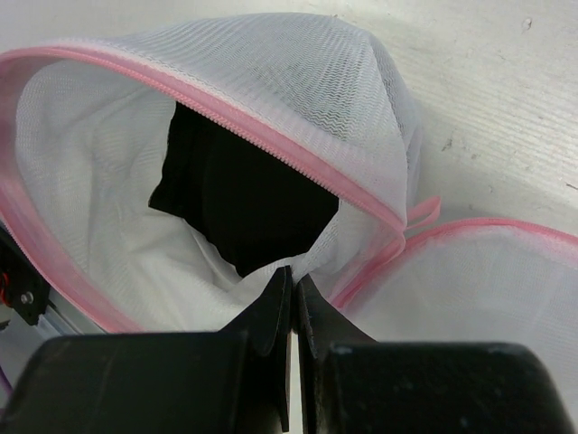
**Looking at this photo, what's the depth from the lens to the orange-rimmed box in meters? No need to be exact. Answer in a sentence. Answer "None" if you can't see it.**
None

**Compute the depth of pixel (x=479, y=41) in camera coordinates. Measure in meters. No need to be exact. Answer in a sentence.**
The distance between the lens and pixel (x=479, y=41) is 0.18 m.

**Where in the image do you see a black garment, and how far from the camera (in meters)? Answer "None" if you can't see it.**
(x=244, y=203), 0.21 m

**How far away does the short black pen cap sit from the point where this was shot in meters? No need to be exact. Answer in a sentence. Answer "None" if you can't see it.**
None

